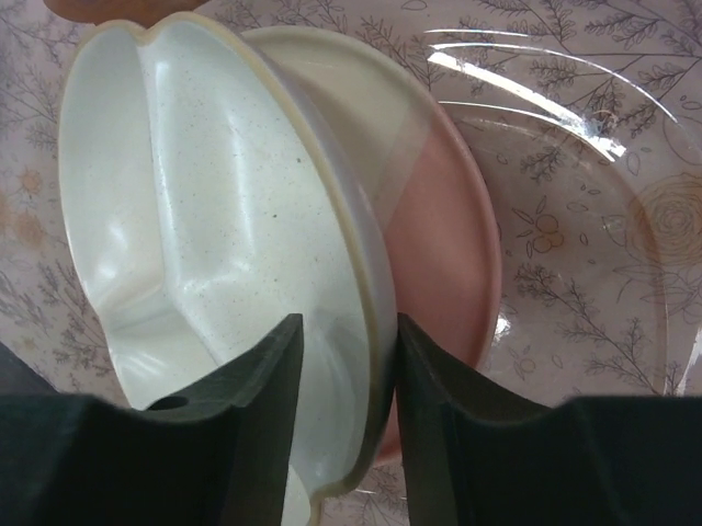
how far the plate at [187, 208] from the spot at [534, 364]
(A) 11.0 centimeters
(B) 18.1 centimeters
B
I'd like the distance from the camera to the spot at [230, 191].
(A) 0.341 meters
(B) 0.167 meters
B
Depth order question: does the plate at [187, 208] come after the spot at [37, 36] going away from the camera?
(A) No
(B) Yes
A
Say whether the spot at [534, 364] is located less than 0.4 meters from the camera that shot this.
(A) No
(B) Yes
B
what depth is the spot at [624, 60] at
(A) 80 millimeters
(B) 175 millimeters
B
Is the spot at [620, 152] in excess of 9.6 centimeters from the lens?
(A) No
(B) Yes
B
